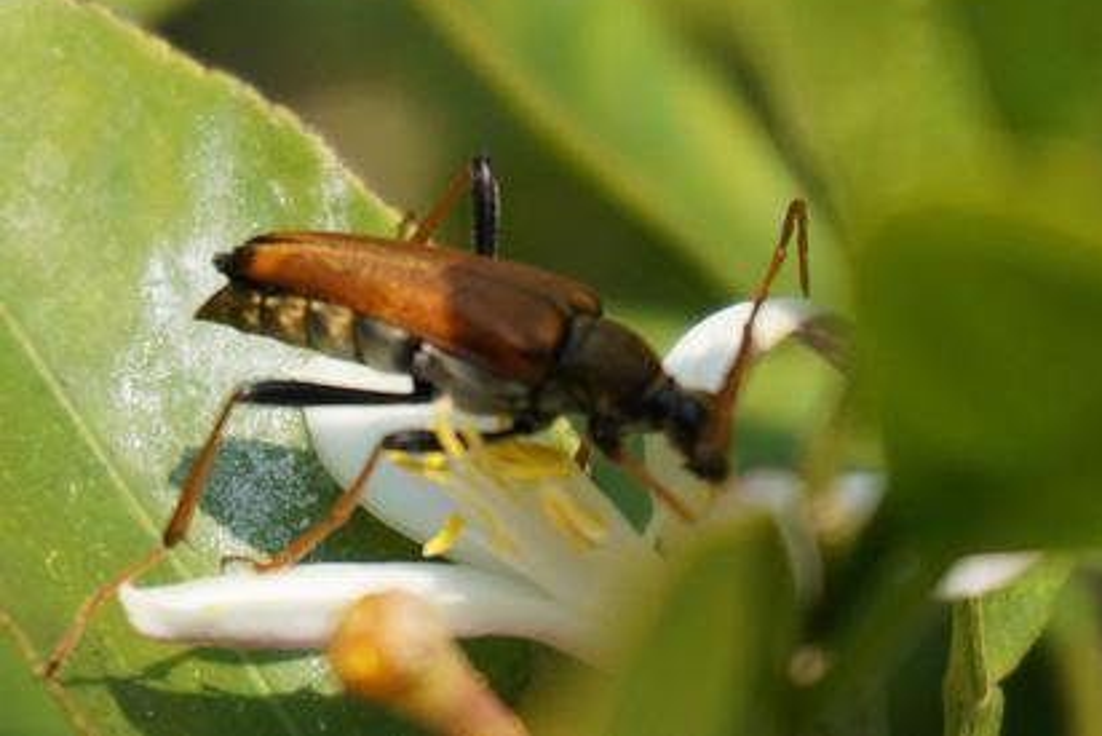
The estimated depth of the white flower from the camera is 100 mm.
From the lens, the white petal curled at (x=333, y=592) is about 97 mm away.
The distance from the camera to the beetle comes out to 113 mm.
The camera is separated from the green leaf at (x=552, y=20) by 134 mm.
